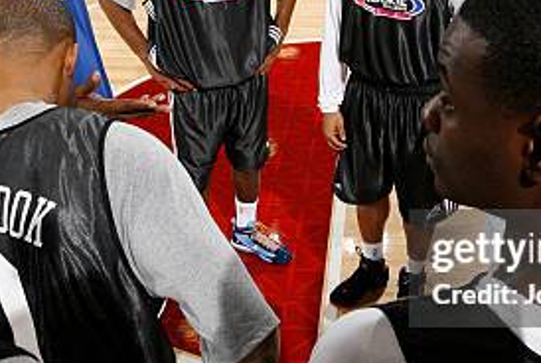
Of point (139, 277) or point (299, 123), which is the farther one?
point (299, 123)

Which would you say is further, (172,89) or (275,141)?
(275,141)

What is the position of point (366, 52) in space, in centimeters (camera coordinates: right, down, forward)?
(41, -55, 305)

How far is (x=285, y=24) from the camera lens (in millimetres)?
3553

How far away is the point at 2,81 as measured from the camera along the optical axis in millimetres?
1544

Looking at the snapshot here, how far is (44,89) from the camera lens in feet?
5.19

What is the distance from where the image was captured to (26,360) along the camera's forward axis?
769 millimetres

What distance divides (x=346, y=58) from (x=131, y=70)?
3.17 meters

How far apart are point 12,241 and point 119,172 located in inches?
10.3

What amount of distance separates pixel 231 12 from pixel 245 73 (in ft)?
0.96

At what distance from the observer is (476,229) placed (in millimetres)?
3558

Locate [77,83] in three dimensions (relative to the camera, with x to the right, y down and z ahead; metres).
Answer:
(-0.72, -0.37, 2.74)

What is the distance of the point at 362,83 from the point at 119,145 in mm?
1876

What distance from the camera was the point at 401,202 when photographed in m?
3.32

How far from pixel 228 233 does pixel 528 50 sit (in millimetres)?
2830

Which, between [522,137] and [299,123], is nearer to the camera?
[522,137]

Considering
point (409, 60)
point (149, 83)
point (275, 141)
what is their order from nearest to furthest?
point (409, 60) → point (275, 141) → point (149, 83)

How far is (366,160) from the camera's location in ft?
10.4

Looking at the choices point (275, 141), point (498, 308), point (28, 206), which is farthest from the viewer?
point (275, 141)

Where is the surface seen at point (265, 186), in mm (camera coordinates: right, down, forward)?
(-26, 24, 4250)

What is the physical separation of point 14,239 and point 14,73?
350mm

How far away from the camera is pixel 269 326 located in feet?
5.23

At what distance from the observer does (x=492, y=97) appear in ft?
3.91
